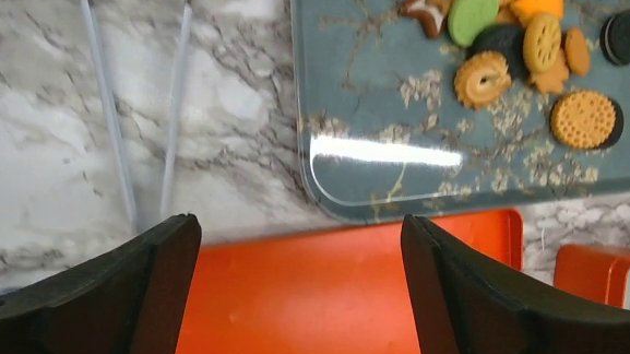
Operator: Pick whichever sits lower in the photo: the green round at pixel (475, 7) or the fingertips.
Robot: In the photo, the fingertips appear lower than the green round at pixel (475, 7).
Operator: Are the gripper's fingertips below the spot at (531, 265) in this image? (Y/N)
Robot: N.
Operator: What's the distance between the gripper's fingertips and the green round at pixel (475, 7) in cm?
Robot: The green round at pixel (475, 7) lies roughly 24.0cm from the fingertips.
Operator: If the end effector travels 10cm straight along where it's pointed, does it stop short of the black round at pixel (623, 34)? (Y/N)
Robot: Y
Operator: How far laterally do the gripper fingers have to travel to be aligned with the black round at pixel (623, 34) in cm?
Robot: The lateral shift required before the jaws line up with the black round at pixel (623, 34) is 27.6cm to the right.
